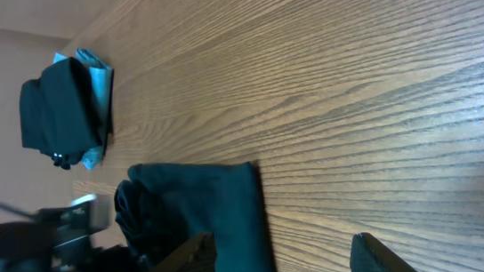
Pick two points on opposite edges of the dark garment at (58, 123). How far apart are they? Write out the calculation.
True size ≈ 20.9 cm
Endpoints: (47, 68), (67, 166)
Size in pixels = √((67 - 47)² + (166 - 68)²) = 100 px
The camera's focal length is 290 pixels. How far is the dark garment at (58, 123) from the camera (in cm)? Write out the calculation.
Depth = focal length × true size / size in pixels = 290 × 20.9 / 100 = 60.6 cm
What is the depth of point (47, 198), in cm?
80.2
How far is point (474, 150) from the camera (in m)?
0.197
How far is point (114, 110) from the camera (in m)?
0.598
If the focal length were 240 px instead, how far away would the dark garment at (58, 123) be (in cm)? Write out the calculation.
Depth = focal length × true size / size in pixels = 240 × 20.9 / 100 = 50.2 cm
